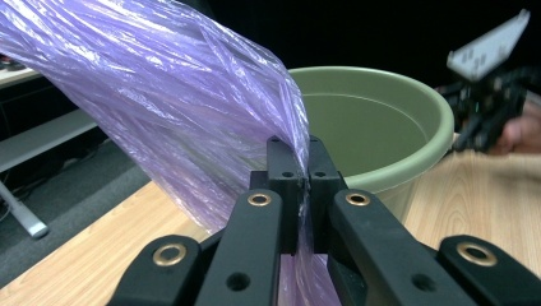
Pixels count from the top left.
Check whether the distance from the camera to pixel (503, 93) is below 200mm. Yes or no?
no
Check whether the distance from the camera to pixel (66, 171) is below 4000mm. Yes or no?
yes
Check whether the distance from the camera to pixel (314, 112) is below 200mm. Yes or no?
no
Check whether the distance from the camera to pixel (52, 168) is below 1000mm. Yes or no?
no
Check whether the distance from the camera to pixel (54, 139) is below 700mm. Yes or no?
no
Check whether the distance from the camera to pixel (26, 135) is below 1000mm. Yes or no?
no
